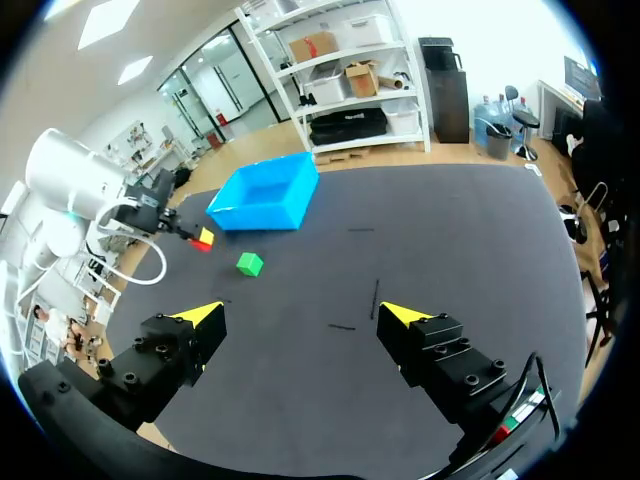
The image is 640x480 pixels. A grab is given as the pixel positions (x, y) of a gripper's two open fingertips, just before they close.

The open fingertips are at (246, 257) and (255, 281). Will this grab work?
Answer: Yes

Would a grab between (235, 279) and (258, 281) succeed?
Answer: No

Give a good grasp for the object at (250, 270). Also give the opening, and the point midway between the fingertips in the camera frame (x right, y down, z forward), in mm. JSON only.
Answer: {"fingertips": [[235, 280], [268, 250]], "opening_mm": 84, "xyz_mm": [-106, 59, 380]}

